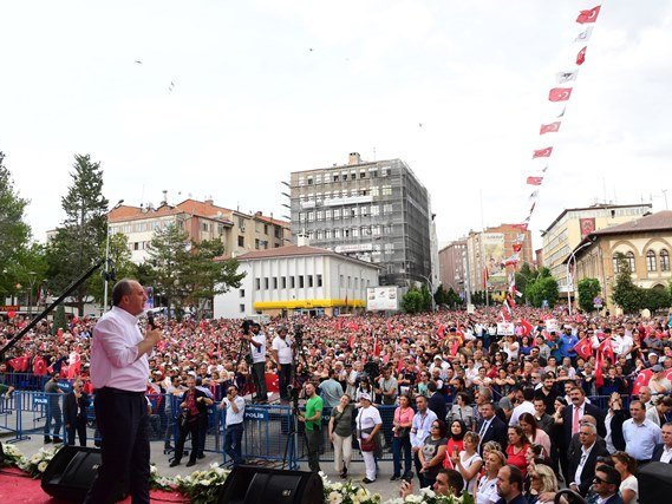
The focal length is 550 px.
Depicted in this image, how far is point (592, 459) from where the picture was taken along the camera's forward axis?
666cm

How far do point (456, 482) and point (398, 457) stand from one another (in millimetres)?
4190

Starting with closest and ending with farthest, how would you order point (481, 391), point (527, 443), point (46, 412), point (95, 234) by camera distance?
point (527, 443), point (481, 391), point (46, 412), point (95, 234)

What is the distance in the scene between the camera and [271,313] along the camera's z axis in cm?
6413

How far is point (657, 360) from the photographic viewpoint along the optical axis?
1158 centimetres

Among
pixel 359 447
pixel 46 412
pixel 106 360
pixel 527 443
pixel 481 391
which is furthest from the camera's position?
pixel 46 412

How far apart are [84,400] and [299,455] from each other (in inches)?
198

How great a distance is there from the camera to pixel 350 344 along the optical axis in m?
22.6

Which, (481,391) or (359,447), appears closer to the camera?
(481,391)

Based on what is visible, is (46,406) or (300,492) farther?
(46,406)

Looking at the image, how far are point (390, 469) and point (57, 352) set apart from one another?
14.4 m

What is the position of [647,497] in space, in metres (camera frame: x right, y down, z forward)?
(3.09, 2.43, 5.35)

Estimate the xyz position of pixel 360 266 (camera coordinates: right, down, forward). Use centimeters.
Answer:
(333, 191, 7331)

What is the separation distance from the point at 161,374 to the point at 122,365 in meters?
11.7

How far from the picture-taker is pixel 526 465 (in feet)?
22.7

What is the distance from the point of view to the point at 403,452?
1052 cm

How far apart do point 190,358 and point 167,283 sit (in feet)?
91.7

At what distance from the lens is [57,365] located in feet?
60.4

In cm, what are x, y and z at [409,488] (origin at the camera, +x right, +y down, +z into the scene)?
(77, 247, 572)

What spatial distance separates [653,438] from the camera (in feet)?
23.9

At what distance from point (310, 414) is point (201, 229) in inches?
2627

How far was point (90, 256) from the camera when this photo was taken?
189 feet
